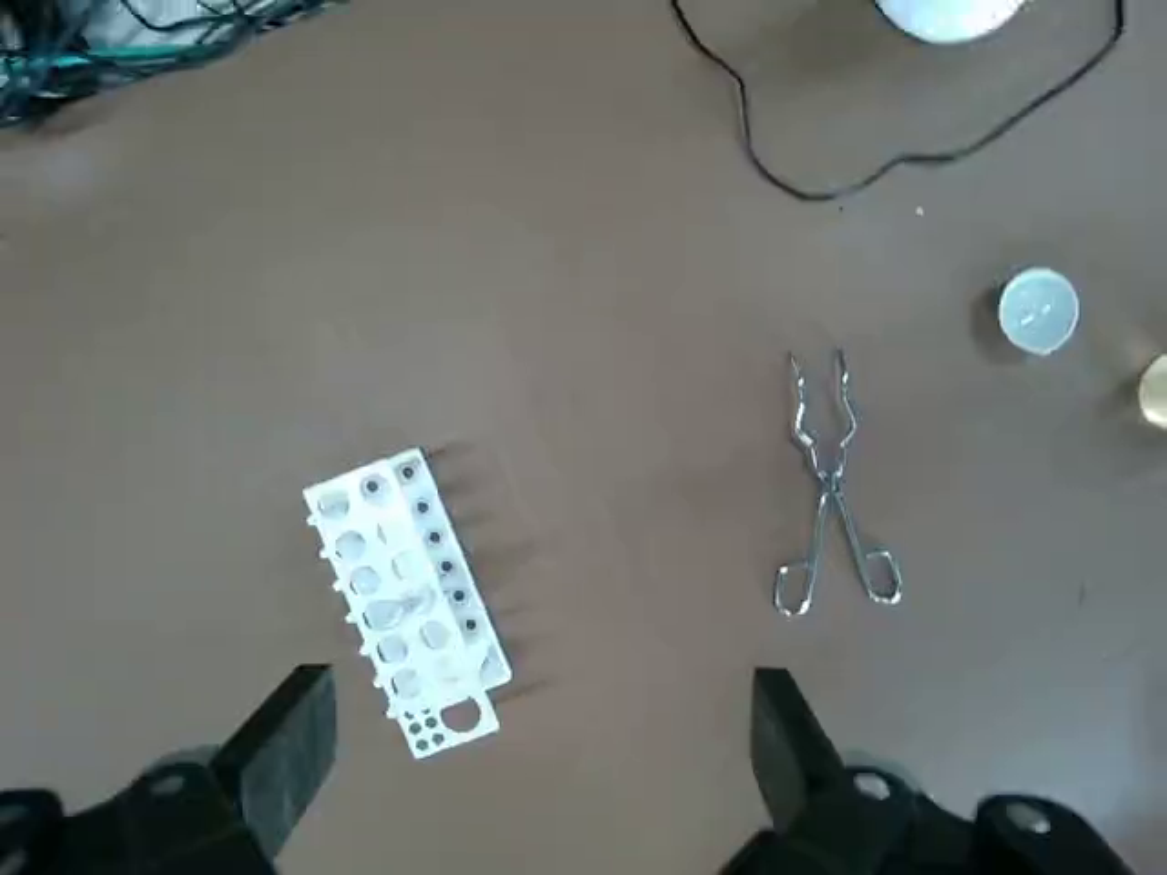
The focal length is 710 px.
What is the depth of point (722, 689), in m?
0.63
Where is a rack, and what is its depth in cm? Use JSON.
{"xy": [405, 604], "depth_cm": 53.0}
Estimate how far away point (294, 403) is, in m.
0.61
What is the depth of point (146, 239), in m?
0.60
